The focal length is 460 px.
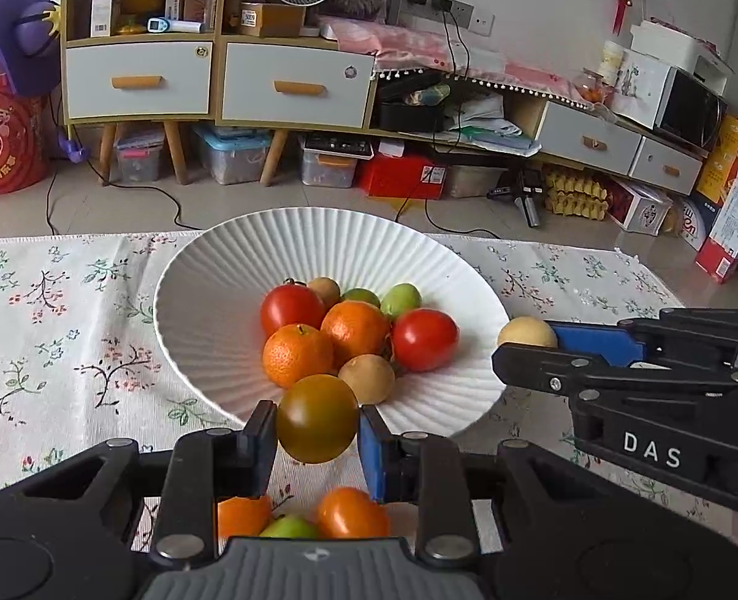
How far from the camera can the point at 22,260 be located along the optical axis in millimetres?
286

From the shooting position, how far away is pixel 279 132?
1.096 metres

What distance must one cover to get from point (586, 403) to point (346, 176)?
1167 millimetres

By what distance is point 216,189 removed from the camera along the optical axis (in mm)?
1112

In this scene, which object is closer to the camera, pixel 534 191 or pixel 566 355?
pixel 566 355

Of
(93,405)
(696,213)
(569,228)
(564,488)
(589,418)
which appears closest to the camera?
(564,488)

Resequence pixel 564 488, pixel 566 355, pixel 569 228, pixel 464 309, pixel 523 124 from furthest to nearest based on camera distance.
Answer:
pixel 569 228, pixel 523 124, pixel 464 309, pixel 566 355, pixel 564 488

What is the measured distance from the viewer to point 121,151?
998 millimetres

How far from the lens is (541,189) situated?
130.3 centimetres

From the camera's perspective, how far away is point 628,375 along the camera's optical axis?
0.424 ft

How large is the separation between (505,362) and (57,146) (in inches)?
51.56

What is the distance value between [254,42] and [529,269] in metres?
0.835

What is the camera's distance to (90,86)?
83.0cm

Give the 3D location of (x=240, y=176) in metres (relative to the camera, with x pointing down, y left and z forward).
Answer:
(-0.330, 0.335, 1.147)

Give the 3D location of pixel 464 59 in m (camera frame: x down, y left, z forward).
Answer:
(-0.629, -0.268, 1.072)

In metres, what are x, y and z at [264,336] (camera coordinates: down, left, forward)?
(0.021, 0.061, 0.263)

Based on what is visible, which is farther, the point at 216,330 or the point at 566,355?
the point at 216,330

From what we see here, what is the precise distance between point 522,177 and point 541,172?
164mm

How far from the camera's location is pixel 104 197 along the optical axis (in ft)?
3.242

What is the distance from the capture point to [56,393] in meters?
0.209

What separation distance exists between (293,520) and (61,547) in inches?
5.33

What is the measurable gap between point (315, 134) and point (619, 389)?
1.141 metres

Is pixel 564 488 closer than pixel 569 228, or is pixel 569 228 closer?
pixel 564 488
